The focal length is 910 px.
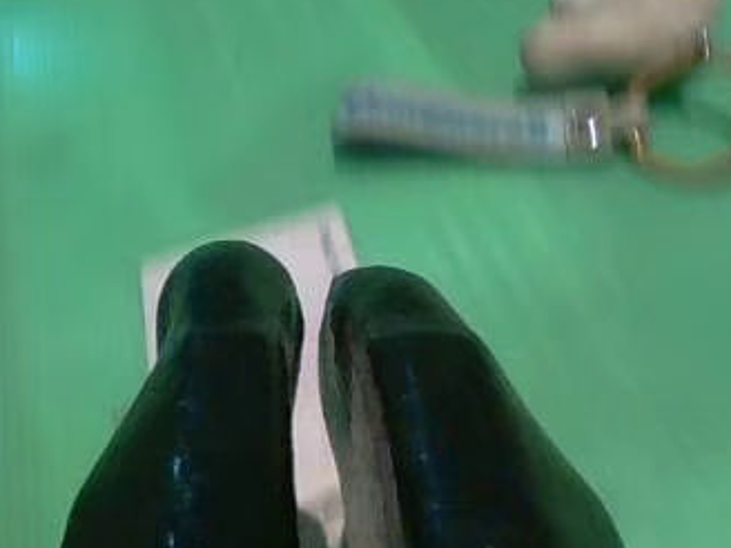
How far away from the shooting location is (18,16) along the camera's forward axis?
320mm

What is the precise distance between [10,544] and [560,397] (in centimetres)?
11.9

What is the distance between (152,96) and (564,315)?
0.144 m

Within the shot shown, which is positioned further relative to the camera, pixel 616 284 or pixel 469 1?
pixel 469 1

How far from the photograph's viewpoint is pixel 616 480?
181mm

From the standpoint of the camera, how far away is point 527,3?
266mm

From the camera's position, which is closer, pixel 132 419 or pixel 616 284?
pixel 132 419

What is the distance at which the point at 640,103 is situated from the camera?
0.217m

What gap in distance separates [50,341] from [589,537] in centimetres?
17.9

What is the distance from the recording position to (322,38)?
0.276 meters

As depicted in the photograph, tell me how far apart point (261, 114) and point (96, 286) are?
0.070 m

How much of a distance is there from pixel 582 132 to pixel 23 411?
0.485ft

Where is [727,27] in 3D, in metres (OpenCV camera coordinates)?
(0.092, -0.064, 0.244)

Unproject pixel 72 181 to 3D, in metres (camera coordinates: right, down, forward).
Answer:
(-0.086, -0.027, 0.257)

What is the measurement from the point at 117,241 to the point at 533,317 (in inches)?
4.31

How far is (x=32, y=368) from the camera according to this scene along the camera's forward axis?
0.217 meters

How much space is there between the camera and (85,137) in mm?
268

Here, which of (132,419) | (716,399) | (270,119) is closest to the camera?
(132,419)

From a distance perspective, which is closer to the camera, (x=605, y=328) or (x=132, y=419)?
(x=132, y=419)

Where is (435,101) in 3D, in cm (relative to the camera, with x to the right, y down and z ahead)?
(1.7, -4.3, 23.0)

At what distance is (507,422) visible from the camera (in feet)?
0.231

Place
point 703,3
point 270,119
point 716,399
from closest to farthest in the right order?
1. point 716,399
2. point 703,3
3. point 270,119

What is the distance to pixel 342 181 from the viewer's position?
0.236 metres
